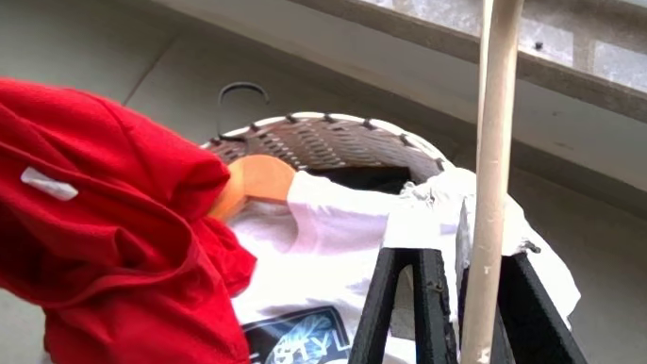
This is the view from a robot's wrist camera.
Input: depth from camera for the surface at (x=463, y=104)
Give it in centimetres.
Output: 75.6 centimetres.
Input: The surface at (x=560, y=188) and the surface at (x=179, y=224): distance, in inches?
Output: 21.1 inches.
